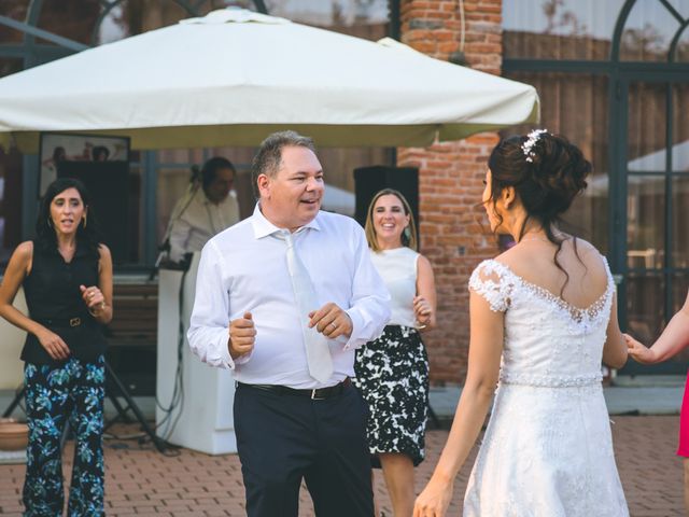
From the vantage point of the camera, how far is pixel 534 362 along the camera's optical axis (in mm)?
3598

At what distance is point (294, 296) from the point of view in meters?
4.34

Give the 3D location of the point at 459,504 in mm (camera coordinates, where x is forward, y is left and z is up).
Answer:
(7262, -635, -1362)

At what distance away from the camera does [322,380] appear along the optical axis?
14.2 feet

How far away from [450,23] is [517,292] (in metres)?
8.42

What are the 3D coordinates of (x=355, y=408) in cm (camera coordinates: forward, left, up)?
(443, -4, -51)

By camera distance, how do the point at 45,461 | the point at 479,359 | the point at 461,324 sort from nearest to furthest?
the point at 479,359 < the point at 45,461 < the point at 461,324

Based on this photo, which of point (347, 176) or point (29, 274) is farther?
point (347, 176)

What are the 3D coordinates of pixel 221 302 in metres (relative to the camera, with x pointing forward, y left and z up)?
(4.37, 0.41, -0.15)

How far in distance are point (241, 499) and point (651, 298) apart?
6389mm

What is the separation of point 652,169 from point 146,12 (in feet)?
16.5

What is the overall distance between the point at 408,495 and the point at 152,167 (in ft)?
19.4

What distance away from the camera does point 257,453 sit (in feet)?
14.1

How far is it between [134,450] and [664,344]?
4.90m

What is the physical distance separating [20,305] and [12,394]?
128 inches

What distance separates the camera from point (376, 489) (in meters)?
7.70

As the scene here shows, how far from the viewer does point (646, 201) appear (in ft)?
41.6

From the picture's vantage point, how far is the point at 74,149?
29.0ft

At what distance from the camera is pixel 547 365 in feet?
11.8

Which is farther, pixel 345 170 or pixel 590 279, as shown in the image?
pixel 345 170

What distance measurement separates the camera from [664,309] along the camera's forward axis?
1269 cm

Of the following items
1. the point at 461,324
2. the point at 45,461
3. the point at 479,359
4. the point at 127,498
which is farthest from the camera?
the point at 461,324

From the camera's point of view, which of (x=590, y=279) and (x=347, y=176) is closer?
(x=590, y=279)
